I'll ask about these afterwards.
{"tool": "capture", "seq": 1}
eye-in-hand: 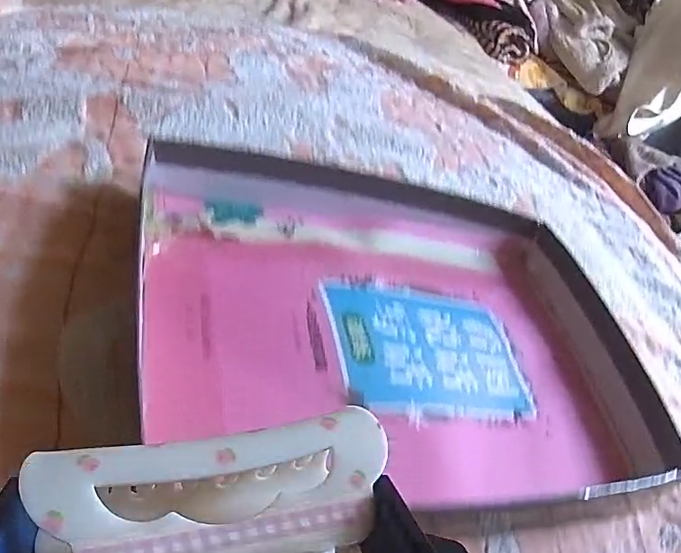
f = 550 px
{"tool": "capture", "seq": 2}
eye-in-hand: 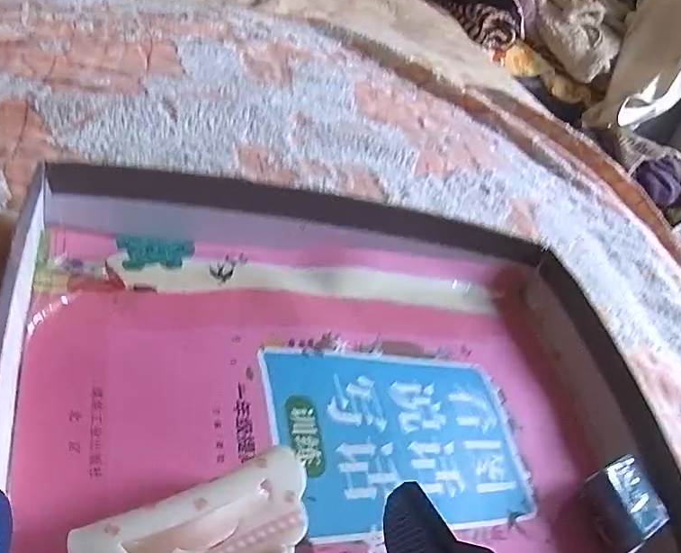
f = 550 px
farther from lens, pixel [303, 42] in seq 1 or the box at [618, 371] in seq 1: pixel [303, 42] in seq 1
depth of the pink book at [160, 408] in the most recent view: 18.7 cm
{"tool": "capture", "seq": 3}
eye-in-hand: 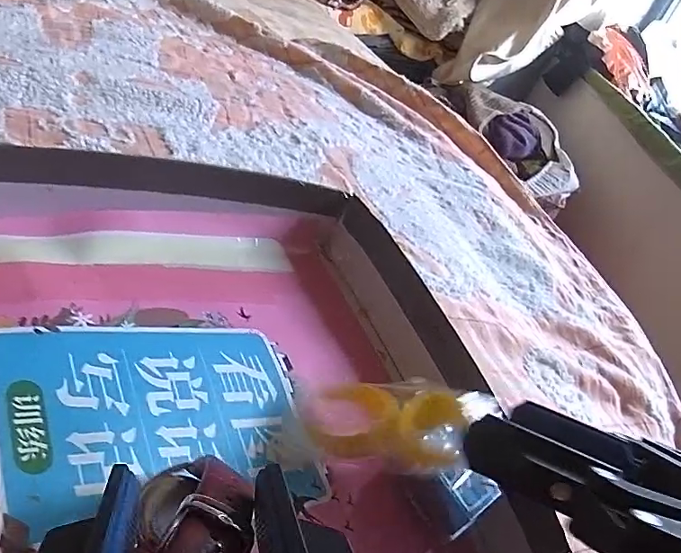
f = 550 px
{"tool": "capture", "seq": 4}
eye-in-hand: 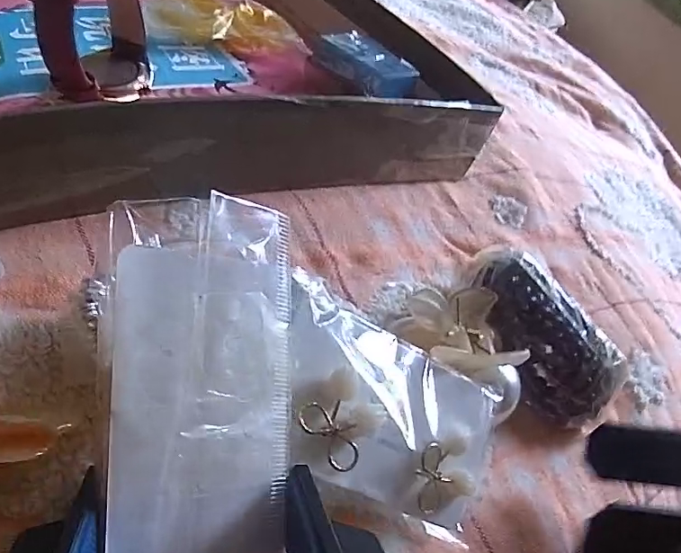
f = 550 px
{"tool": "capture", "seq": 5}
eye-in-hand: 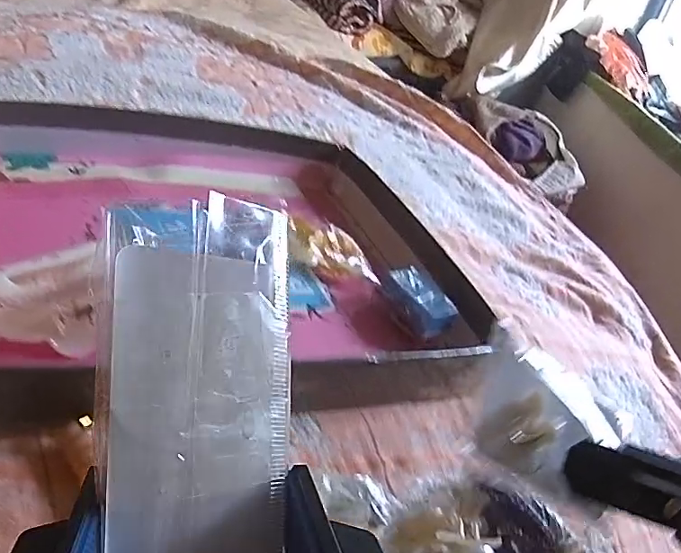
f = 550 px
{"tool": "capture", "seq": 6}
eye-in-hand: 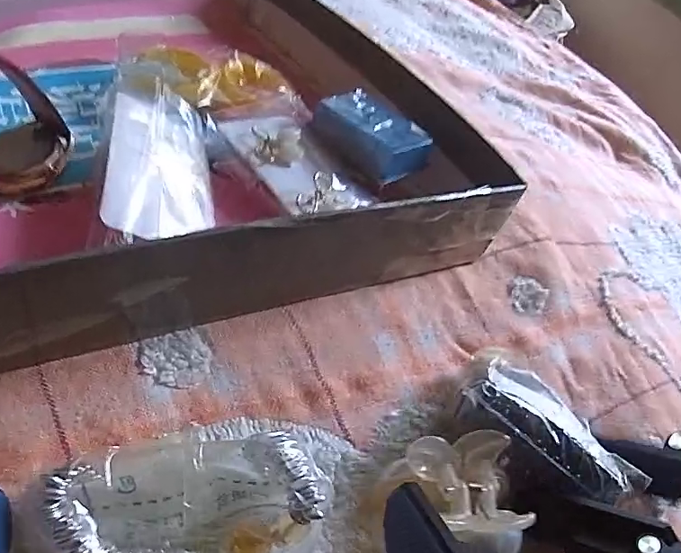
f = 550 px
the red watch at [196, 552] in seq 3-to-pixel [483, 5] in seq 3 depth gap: 150.0 cm
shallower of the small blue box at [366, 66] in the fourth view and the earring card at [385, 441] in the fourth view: the earring card
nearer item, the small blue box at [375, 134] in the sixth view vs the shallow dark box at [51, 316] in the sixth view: the shallow dark box
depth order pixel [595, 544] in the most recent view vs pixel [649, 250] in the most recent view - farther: pixel [649, 250] in the most recent view
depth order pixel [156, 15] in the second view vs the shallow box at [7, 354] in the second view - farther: pixel [156, 15] in the second view
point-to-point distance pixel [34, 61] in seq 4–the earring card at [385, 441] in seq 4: 19.1 cm
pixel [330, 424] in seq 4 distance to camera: 12.3 cm
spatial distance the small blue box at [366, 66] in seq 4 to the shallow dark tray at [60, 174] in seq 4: 14.4 cm
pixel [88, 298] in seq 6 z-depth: 11.9 cm
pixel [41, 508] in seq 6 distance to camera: 9.2 cm
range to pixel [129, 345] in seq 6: 14.0 cm
